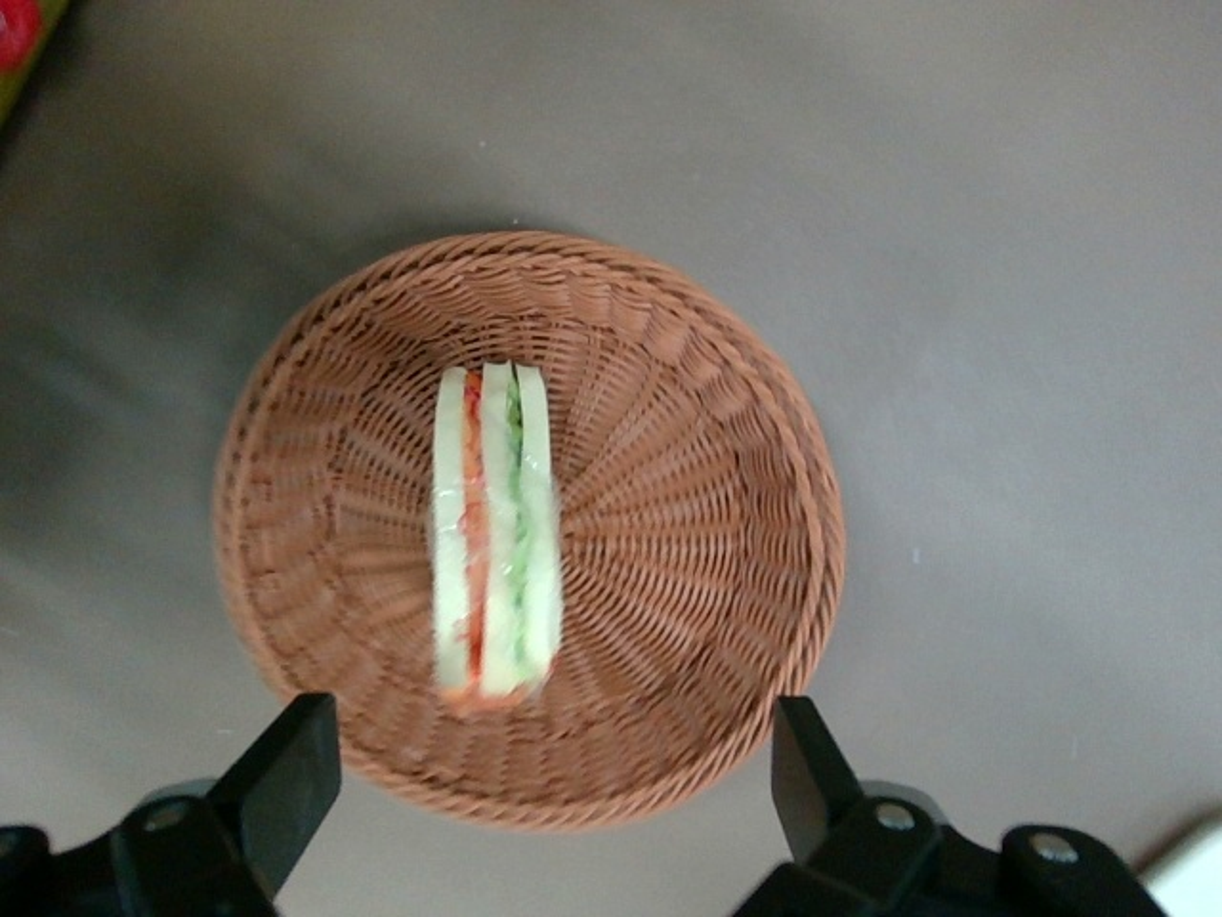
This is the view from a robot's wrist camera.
Prompt: depth check: the sandwich vs the basket, which is farther
Response: The basket.

Prompt: Can you estimate how wide the sandwich actually is?
Response: 5.1 centimeters.

